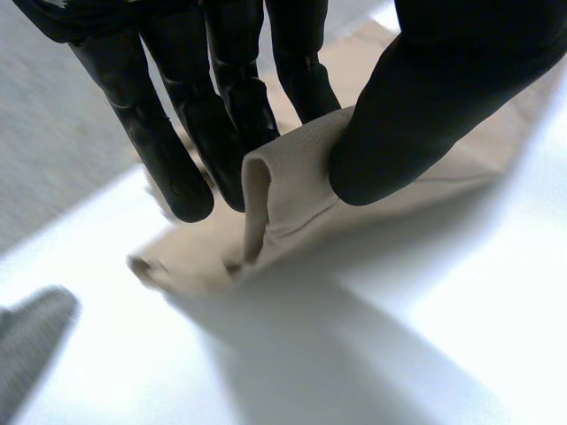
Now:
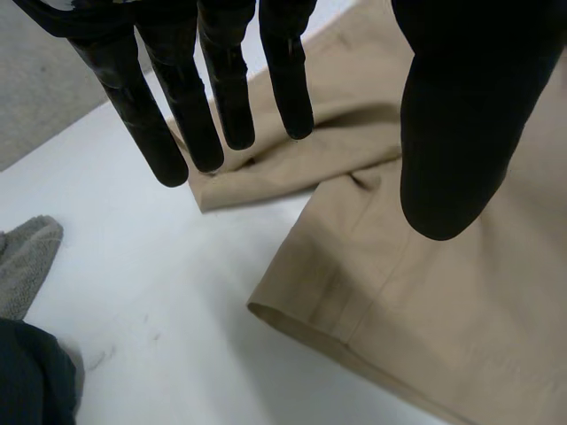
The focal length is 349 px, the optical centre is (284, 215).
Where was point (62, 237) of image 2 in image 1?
[73, 315]
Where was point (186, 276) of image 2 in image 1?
[248, 380]
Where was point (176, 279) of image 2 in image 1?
[232, 385]
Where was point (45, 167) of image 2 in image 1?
[72, 232]
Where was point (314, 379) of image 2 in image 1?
out of view
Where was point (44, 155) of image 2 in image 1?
[73, 220]
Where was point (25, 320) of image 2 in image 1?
out of view
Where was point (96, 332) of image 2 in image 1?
out of view
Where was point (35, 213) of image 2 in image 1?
[50, 284]
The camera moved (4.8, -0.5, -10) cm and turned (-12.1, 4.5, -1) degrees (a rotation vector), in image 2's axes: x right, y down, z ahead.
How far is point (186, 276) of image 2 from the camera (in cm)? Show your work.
In image 1: (248, 380)
Lens distortion: small
With the camera's turn undone = (248, 380) rotated by (12.1, -4.5, 1) degrees = (221, 297)
Shift in x = 221 - 186 = 35 px
Pixels from centre = 221 - 284 = -63 px
Depth = (focal length · move right - pixels from centre · move ahead) / shift = (349 · 4.8 - (-63) · (-10)) / 35 = (1675.2 - 630) / 35 = 1045.2 / 35 = 29.9 cm
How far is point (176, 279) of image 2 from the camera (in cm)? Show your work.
In image 1: (232, 385)
Lens distortion: small
With the camera's turn undone = (232, 385) rotated by (12.1, -4.5, 1) degrees = (206, 302)
Shift in x = 206 - 176 = 30 px
Pixels from centre = 206 - 284 = -78 px
Depth = (focal length · move right - pixels from centre · move ahead) / shift = (349 · 4.8 - (-78) · (-10)) / 30 = (1675.2 - 780) / 30 = 895.2 / 30 = 29.8 cm
